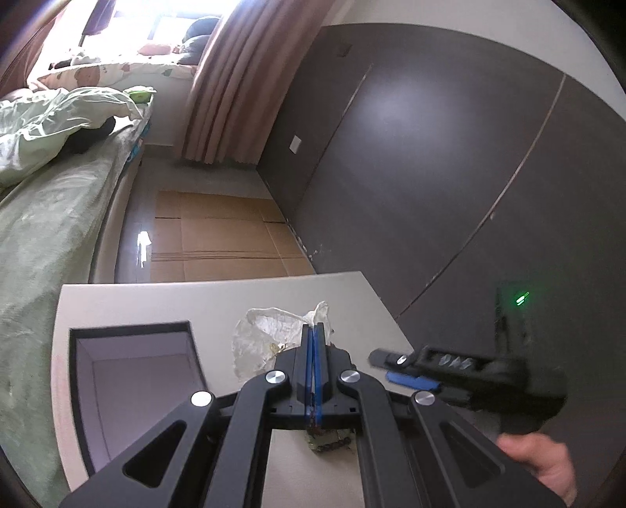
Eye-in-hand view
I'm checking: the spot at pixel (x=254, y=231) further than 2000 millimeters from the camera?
no

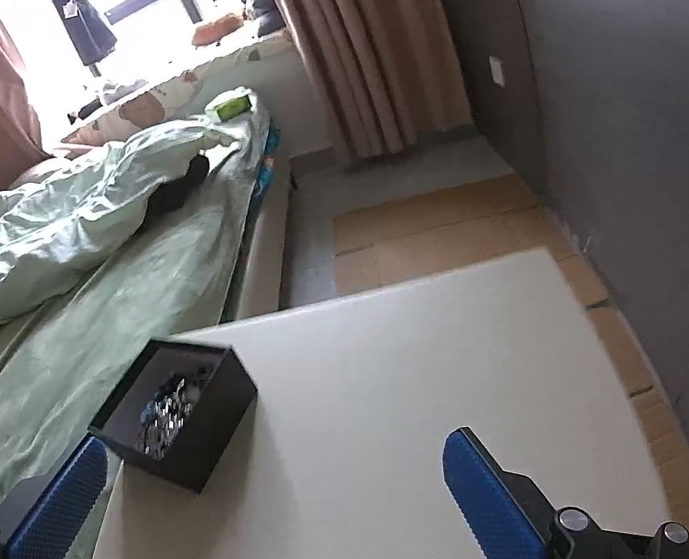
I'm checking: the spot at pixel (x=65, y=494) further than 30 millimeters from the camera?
yes

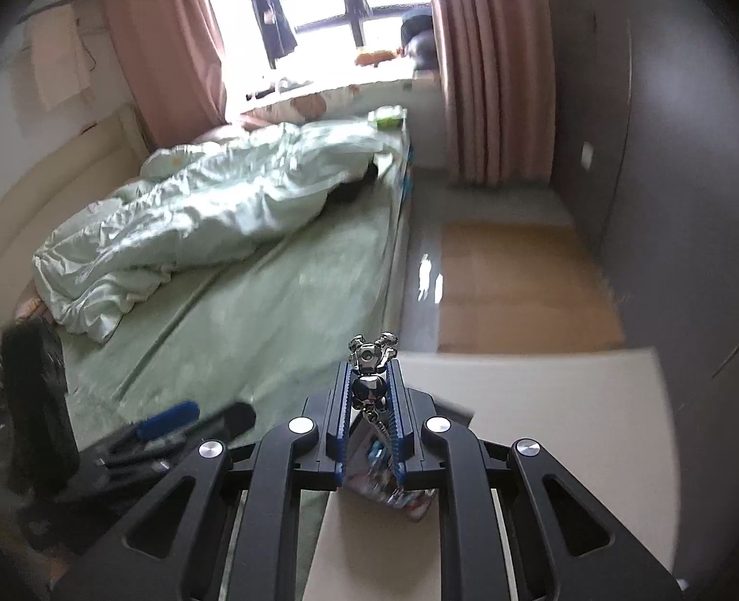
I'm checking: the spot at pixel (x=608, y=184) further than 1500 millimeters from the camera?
no

